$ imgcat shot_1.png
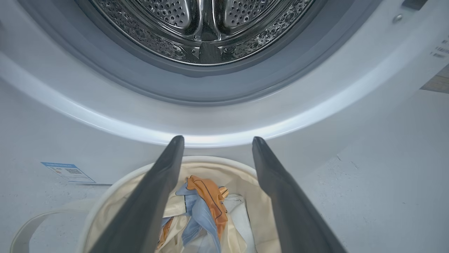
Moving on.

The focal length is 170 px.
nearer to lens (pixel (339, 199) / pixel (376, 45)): Pixel (376, 45).
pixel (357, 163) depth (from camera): 591 millimetres.
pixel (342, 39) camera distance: 168 millimetres.
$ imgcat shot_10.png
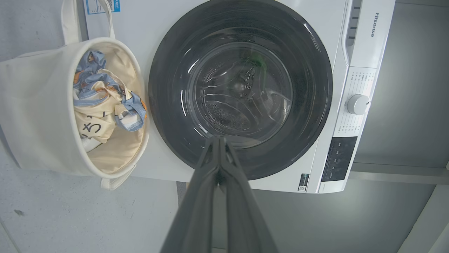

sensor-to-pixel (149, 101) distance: 487 millimetres.
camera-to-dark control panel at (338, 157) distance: 500 millimetres.
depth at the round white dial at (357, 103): 436 millimetres.
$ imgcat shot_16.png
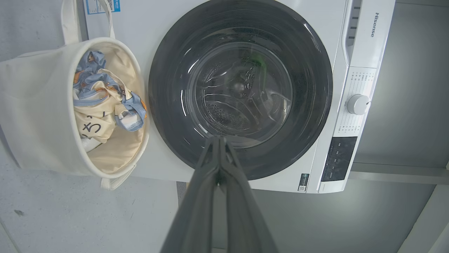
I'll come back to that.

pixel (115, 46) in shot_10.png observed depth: 393 millimetres.
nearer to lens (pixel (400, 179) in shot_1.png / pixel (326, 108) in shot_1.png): Pixel (326, 108) in shot_1.png.
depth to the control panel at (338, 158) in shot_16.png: 500 millimetres.
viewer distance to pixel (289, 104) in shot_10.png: 477 millimetres.
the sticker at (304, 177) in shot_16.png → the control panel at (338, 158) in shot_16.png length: 115 millimetres.
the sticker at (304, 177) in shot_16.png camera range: 534 millimetres.
